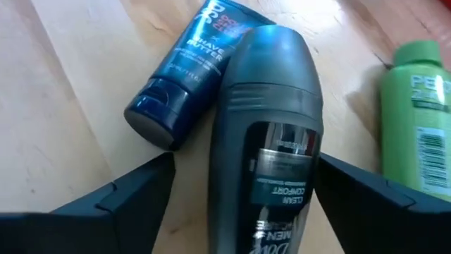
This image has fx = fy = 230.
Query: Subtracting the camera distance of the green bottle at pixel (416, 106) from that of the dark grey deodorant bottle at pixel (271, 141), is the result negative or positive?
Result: negative
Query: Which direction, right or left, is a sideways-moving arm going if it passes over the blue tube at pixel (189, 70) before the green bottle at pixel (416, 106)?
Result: right
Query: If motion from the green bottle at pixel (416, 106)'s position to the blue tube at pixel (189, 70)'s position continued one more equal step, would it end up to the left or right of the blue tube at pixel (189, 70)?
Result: left
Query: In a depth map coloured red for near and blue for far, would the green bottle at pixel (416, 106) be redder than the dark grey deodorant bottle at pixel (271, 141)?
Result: no
